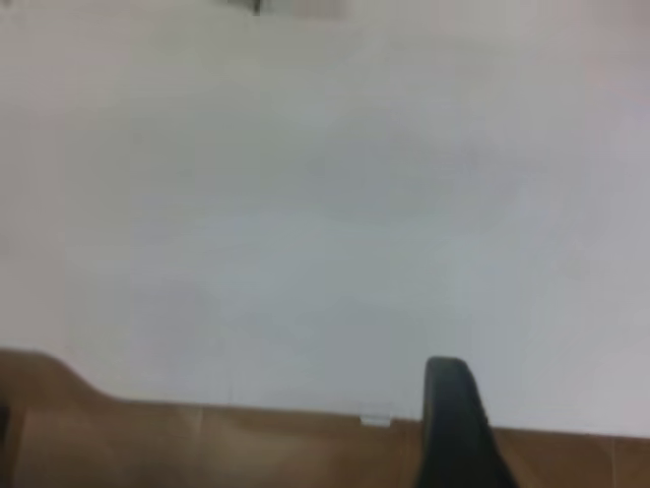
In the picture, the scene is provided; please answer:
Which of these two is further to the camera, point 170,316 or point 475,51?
point 475,51

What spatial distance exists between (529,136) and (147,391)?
0.307 m

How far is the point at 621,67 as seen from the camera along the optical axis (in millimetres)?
457

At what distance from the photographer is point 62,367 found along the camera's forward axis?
37.6cm

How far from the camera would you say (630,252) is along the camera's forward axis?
16.51 inches

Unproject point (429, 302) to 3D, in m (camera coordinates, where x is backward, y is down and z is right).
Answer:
(-0.401, 0.035, 0.071)

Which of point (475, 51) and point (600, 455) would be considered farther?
point (475, 51)

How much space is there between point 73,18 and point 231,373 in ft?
0.893

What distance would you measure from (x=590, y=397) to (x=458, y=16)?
28.1cm

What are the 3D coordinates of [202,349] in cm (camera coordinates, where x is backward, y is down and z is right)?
(-38.4, 6.2, -7.2)

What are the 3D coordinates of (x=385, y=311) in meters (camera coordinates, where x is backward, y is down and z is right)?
(-0.397, 0.040, 0.042)

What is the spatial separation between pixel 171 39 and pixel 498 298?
28.7 cm

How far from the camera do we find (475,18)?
18.10 inches

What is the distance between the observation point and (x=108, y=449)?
365 millimetres

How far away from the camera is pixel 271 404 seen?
1.237 ft

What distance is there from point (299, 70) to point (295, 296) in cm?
16.3

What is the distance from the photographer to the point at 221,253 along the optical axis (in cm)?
40.1

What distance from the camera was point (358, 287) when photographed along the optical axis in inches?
15.77

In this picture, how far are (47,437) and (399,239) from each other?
247 mm

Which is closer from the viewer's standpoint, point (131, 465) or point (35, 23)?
point (131, 465)

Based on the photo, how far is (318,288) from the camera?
399 millimetres
